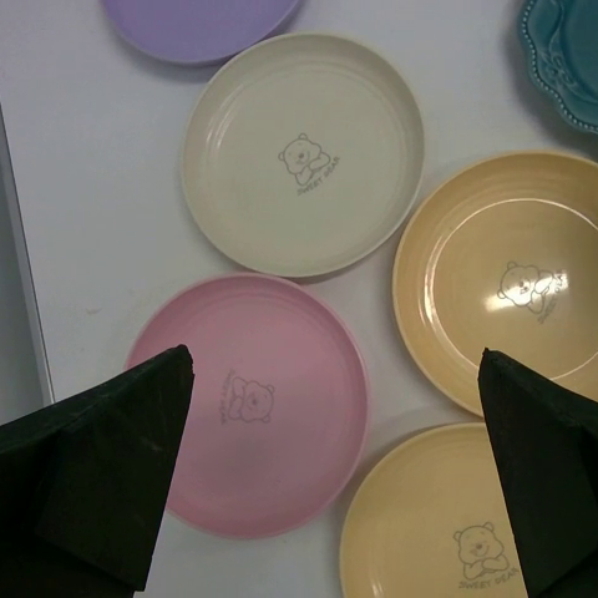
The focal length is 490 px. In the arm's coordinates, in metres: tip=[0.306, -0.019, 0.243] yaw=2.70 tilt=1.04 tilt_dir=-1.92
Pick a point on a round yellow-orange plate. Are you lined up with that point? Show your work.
Round yellow-orange plate: pixel (427, 535)
Where the gripper would land if lowered vertically: (396, 371)
Gap right in the picture ≈ 0.021 m
Gap up in the picture ≈ -0.121 m
Picture right, in the arm's axes = (cos(yaw), sin(yaw)) = (cos(2.70), sin(2.70)) = (-0.904, 0.427)
Picture up, in the arm's axes = (-sin(yaw), cos(yaw)) = (-0.427, -0.904)
Move = gap right × picture right + gap up × picture up = 0.021 × (-0.904, 0.427) + (-0.121) × (-0.427, -0.904) = (0.033, 0.118) m
Target = tip + move = (0.306, -0.019) + (0.033, 0.118) = (0.339, 0.099) m
Distance to move = √(0.033² + 0.118²) = 0.123 m
Lined up (within 0.02 m)? 0.123 ≥ 0.02, so no
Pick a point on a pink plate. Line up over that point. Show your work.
Pink plate: pixel (275, 422)
Where the gripper would land if lowered vertically: (396, 371)
Gap right in the picture ≈ -0.096 m
Gap up in the picture ≈ -0.040 m
Picture right, in the arm's axes = (cos(yaw), sin(yaw)) = (cos(2.70), sin(2.70)) = (-0.904, 0.427)
Picture up, in the arm's axes = (-sin(yaw), cos(yaw)) = (-0.427, -0.904)
Move = gap right × picture right + gap up × picture up = -0.096 × (-0.904, 0.427) + (-0.040) × (-0.427, -0.904) = (0.104, -0.005) m
Target = tip + move = (0.306, -0.019) + (0.104, -0.005) = (0.410, -0.024) m
Distance to move = √(0.104² + (-0.005)²) = 0.104 m
Lined up to begin with (within 0.02 m)? 0.104 ≥ 0.02, so no
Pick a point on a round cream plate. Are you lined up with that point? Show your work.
Round cream plate: pixel (303, 150)
Where the gripper would land if lowered vertically: (396, 371)
Gap right in the picture ≈ -0.072 m
Gap up in the picture ≈ 0.181 m
Picture right, in the arm's axes = (cos(yaw), sin(yaw)) = (cos(2.70), sin(2.70)) = (-0.904, 0.427)
Picture up, in the arm's axes = (-sin(yaw), cos(yaw)) = (-0.427, -0.904)
Move = gap right × picture right + gap up × picture up = -0.072 × (-0.904, 0.427) + 0.181 × (-0.427, -0.904) = (-0.012, -0.194) m
Target = tip + move = (0.306, -0.019) + (-0.012, -0.194) = (0.294, -0.213) m
Distance to move = √((-0.012)² + (-0.194)²) = 0.194 m
Lined up (within 0.02 m)? 0.194 ≥ 0.02, so no
